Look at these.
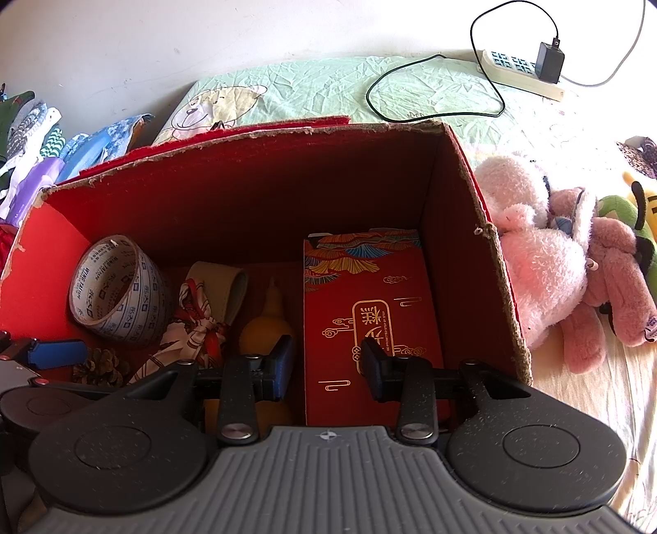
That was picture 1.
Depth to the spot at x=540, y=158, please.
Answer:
11.8 inches
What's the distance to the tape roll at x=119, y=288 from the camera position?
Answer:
9.7 inches
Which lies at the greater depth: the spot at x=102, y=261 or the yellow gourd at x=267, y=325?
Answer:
The spot at x=102, y=261
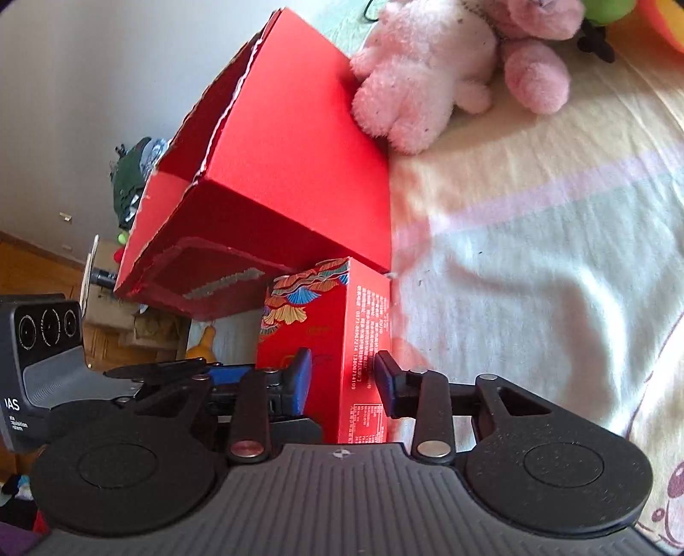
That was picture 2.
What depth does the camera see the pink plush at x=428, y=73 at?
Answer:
6.4 inches
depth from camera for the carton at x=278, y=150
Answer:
5.8 inches
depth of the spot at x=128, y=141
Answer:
32.8 inches
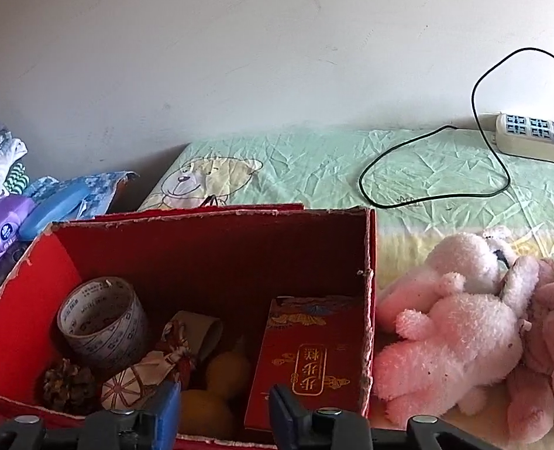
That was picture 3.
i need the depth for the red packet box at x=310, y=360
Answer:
12.1 inches
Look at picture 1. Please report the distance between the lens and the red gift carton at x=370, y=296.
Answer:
7.2 inches
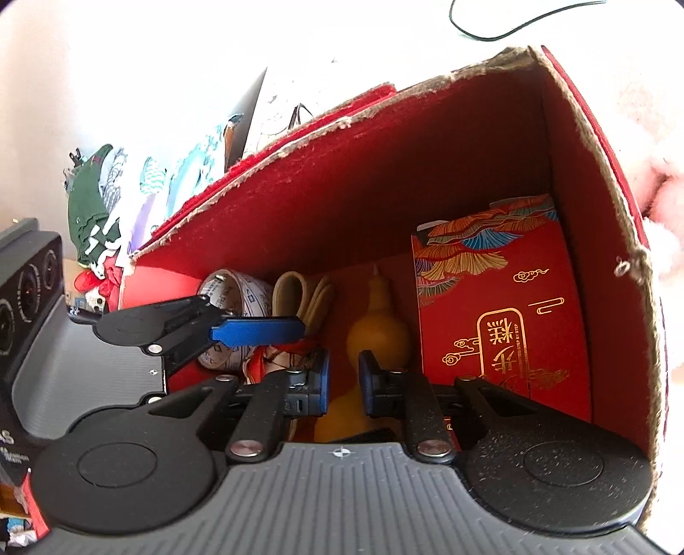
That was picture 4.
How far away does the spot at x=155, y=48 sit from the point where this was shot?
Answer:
15.5 inches
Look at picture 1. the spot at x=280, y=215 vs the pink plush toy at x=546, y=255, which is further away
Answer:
The spot at x=280, y=215
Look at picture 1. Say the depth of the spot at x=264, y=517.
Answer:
1.3 inches
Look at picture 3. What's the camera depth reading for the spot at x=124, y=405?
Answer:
11.5 inches
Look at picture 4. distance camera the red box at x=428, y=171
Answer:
5.0 inches
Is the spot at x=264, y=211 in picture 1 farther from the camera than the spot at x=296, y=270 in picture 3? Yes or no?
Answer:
No
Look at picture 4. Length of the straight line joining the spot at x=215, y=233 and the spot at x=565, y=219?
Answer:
7.5 inches
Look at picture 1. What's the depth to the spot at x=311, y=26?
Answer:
16.0 inches
